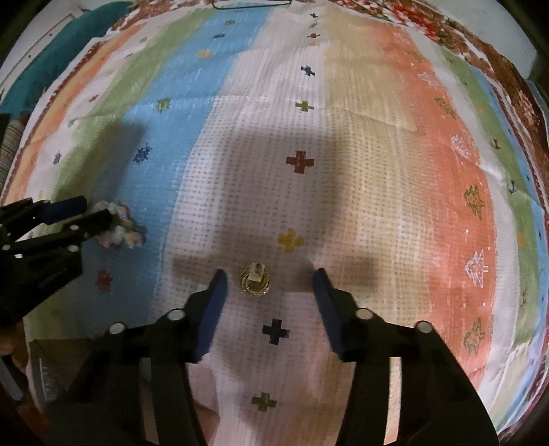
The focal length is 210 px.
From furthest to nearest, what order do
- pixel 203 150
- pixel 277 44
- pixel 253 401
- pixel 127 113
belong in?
pixel 277 44 → pixel 127 113 → pixel 203 150 → pixel 253 401

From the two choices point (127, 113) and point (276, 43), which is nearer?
point (127, 113)

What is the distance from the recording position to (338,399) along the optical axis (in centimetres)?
9.9

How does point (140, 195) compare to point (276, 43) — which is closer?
point (140, 195)

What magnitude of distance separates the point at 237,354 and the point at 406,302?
11.9 cm

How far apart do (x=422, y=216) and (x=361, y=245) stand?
63 mm

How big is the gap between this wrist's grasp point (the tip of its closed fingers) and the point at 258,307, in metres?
0.019

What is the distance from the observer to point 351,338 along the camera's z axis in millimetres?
66

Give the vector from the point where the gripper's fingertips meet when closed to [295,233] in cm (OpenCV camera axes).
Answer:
(1.2, -3.1, 0.4)

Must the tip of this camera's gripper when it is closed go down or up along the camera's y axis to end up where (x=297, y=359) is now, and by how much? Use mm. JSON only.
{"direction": "down", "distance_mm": 47}

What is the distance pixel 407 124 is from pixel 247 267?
19.5cm

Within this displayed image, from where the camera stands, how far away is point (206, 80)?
0.177 m

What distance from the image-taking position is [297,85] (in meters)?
0.169

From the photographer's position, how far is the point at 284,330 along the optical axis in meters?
0.116

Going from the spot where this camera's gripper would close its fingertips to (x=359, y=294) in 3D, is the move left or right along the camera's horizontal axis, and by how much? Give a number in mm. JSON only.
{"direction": "right", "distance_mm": 53}

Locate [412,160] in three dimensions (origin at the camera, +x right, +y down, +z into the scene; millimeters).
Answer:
(120, -55, 148)

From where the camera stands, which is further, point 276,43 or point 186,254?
point 276,43

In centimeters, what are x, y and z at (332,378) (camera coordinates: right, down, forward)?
(3.7, 9.9, 10.5)

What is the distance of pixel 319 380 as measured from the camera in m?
0.105

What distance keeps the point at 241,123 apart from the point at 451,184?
0.200m

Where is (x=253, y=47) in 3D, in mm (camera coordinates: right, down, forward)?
(-26, -225, 197)

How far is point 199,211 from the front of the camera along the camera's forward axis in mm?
139

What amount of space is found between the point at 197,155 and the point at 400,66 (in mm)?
298

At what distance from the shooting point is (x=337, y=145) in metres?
0.150

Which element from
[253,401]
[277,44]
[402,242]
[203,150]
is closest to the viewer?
[253,401]

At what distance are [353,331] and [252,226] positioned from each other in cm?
8.8

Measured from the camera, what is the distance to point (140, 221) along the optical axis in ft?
0.458
